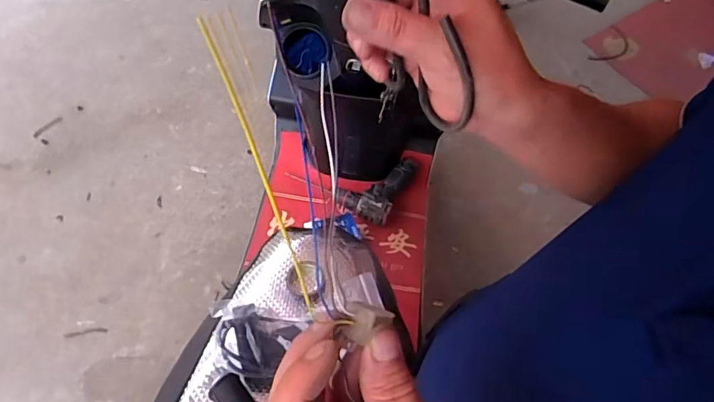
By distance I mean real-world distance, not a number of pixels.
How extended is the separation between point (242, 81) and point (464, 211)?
951 millimetres

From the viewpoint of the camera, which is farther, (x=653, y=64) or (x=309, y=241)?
(x=653, y=64)

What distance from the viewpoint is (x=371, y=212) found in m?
1.084

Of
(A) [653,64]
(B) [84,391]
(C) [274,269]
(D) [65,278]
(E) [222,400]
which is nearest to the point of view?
(E) [222,400]

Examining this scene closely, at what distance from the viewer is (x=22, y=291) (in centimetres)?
134.0

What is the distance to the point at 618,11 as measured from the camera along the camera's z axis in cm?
185.3

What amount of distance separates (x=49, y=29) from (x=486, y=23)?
2069mm

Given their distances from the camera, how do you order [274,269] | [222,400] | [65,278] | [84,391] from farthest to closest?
[65,278] > [84,391] > [274,269] > [222,400]

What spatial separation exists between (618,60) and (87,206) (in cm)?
189.7

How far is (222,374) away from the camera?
0.515 meters

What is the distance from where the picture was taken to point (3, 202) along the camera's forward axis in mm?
1464

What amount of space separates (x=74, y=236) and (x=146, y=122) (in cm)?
44.5

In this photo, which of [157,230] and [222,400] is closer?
[222,400]

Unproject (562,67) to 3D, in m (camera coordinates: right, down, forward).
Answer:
(0.775, -0.505, 1.812)

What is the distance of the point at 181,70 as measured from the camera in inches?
68.91

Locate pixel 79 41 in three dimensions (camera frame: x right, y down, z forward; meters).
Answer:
(-1.050, -0.604, 1.816)

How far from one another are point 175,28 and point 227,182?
71.2 cm

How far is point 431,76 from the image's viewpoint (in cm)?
28.5

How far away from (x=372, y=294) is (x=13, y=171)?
145.6 centimetres

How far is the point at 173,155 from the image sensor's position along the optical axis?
1.612 m

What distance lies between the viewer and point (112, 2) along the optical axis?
1952mm

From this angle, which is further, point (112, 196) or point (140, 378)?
point (112, 196)

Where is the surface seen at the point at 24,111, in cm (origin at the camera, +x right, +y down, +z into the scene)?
(-112.7, -30.3, 162.7)
